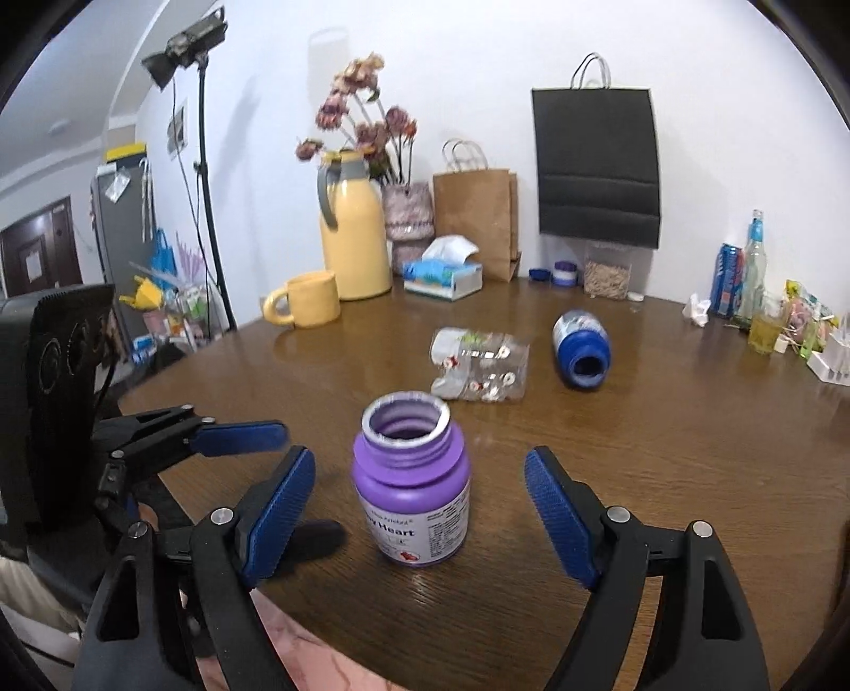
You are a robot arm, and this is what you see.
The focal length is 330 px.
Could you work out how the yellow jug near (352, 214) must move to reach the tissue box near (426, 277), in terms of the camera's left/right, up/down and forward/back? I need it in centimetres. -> right 14.2 cm, down 12.0 cm, forward 4.3 cm
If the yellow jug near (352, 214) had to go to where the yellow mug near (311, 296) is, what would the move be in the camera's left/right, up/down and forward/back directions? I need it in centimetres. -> left 5.1 cm, down 17.4 cm, back 5.7 cm
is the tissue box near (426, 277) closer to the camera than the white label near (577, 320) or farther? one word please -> farther
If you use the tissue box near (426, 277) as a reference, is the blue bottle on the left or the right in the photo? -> right
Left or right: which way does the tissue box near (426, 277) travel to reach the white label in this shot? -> right
